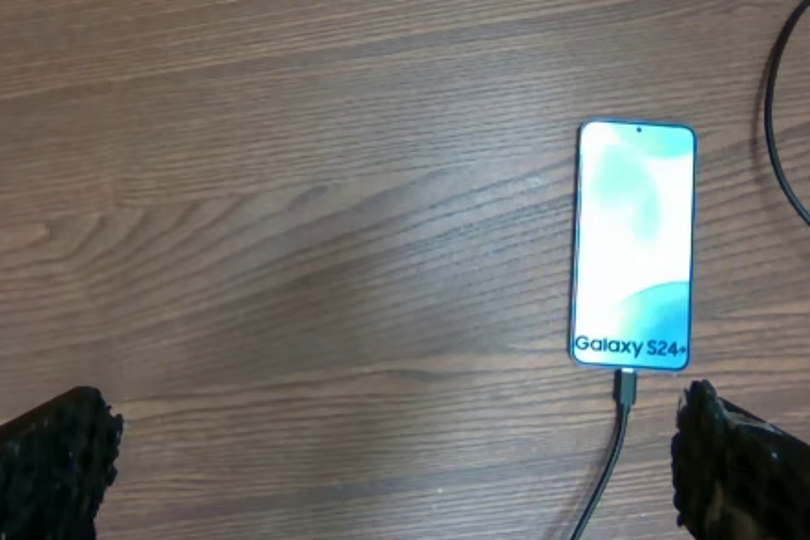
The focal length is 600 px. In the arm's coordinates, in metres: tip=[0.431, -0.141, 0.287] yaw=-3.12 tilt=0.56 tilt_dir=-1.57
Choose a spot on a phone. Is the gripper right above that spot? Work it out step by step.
Phone: at (639, 154)
Where the gripper would land: (393, 312)
Error right in the image: about 0.158 m
Error up in the image: about 0.104 m
Image right, in the arm's axes = (cos(yaw), sin(yaw)) = (cos(-3.12), sin(-3.12)) = (-1.000, -0.022)
Image up, in the arm's axes = (-sin(yaw), cos(yaw)) = (0.022, -1.000)
Move = error right * image right + error up * image up = 0.158 * (-1.000, -0.022) + 0.104 * (0.022, -1.000) = (-0.156, -0.107) m
Goal = tip + move = (0.431, -0.141) + (-0.156, -0.107) = (0.275, -0.248) m
Distance to move = sqrt((-0.156)^2 + (-0.107)^2) = 0.189 m
Lined up (within 0.02 m)? 0.189 >= 0.02, so no
